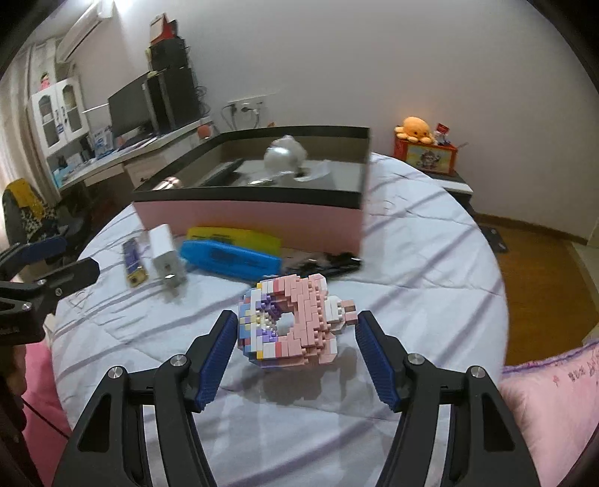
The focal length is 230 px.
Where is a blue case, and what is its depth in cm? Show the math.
Pixel: (232, 260)
Edges: (226, 277), (234, 245)
Size in pixels = sqrt((234 - 226)^2 + (277 - 245)^2) = 33 px
Real size ≈ 2.7 cm
Depth = focal length * real size / size in pixels = 230 * 2.7 / 33 = 18.8 cm
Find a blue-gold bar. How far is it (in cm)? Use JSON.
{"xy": [133, 259], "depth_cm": 20.1}
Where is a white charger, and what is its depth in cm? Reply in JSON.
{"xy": [165, 255], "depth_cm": 16.8}
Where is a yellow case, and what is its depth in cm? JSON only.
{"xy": [232, 236], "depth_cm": 19.9}
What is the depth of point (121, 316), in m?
0.16
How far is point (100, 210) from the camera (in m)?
1.64
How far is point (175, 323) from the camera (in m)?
0.15
